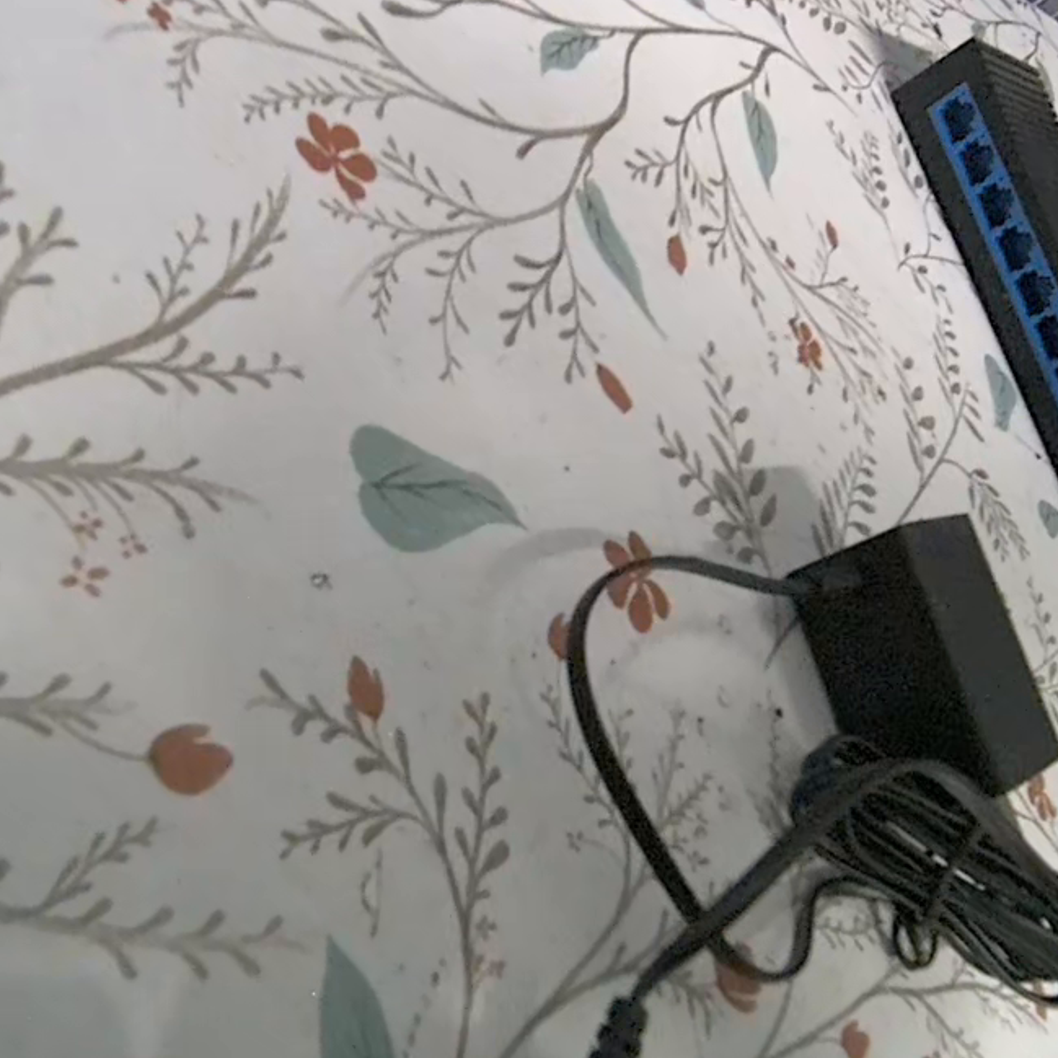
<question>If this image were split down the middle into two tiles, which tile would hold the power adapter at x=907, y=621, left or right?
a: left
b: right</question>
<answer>b: right</answer>
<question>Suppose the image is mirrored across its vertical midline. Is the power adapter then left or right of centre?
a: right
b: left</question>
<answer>b: left</answer>
